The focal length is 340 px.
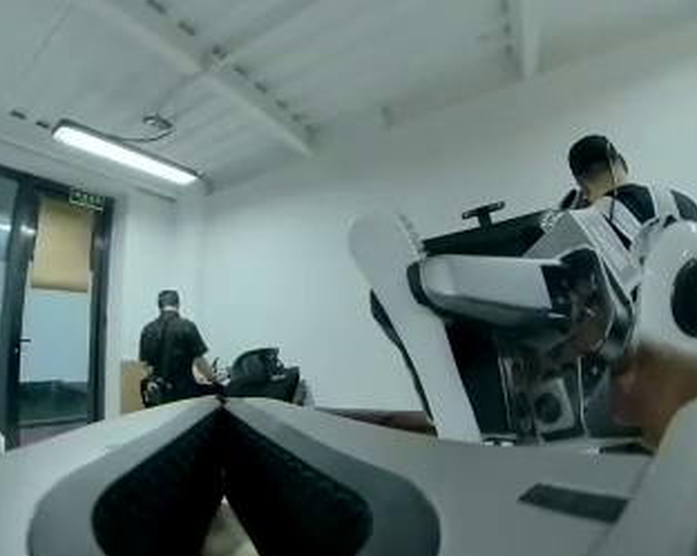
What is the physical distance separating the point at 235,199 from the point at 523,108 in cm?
283.5

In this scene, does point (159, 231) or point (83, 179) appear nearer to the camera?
point (83, 179)

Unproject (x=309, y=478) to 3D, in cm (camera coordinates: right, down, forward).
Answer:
(-0.7, 4.7, 7.6)

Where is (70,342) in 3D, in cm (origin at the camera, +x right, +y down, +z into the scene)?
(-251.6, 71.3, 243.4)

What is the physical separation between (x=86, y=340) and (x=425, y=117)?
377.5cm

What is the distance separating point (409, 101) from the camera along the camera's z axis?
2.837m

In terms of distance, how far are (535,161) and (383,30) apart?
147.1 cm

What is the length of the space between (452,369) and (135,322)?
11.383 feet

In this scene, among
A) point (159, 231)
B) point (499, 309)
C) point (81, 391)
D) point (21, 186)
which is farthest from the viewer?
point (159, 231)

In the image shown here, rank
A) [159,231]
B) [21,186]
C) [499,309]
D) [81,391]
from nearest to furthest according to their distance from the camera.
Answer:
[499,309], [21,186], [81,391], [159,231]

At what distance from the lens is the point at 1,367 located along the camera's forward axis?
180.4cm

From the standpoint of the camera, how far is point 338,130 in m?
3.067

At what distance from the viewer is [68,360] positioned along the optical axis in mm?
2401

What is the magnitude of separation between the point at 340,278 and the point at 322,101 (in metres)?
1.516

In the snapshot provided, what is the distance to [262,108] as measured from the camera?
2.365 meters

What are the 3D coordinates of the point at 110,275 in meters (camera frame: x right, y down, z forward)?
(-2.367, 0.037, 2.837)

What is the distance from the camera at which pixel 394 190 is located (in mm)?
2845

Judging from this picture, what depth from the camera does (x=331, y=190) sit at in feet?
9.961

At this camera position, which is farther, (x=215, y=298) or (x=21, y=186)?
(x=215, y=298)

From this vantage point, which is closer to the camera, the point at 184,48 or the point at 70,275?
the point at 184,48

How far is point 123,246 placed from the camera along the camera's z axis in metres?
2.837

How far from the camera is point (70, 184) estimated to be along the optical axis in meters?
2.463

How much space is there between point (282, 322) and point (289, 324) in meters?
0.073
